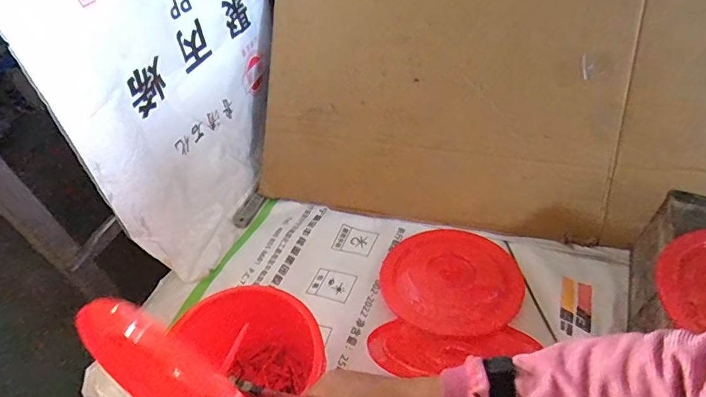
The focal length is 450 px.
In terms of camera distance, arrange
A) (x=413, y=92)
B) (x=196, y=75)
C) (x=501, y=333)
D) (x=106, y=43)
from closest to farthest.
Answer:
(x=106, y=43)
(x=501, y=333)
(x=196, y=75)
(x=413, y=92)

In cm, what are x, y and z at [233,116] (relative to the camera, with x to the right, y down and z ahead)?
(-25.2, -17.4, 95.2)

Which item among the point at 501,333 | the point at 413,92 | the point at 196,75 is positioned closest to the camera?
the point at 501,333

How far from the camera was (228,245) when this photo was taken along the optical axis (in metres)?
0.92

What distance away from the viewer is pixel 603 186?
2.793 feet

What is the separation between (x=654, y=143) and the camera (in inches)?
32.38

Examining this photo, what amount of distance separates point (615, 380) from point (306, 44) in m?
0.85

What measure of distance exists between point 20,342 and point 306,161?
2.463 feet

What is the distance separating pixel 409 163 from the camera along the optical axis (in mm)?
947

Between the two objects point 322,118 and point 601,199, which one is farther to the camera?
point 322,118

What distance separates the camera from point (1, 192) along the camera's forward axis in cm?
61.2

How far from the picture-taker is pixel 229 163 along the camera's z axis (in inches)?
38.09

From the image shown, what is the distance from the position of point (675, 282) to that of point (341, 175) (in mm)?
623

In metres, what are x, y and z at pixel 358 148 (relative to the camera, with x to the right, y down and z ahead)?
(0.013, -0.107, 0.964)

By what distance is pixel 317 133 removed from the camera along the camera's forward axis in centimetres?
98.4

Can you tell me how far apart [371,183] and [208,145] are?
0.35 meters

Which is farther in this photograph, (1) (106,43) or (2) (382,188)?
(2) (382,188)

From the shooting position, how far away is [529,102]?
872 mm

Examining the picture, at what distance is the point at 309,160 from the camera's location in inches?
39.44

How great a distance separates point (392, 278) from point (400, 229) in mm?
120

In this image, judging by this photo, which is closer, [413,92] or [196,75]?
[196,75]

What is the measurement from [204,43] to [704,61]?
89.9 centimetres

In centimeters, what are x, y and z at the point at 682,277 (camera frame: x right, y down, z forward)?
(46.1, 11.1, 63.0)
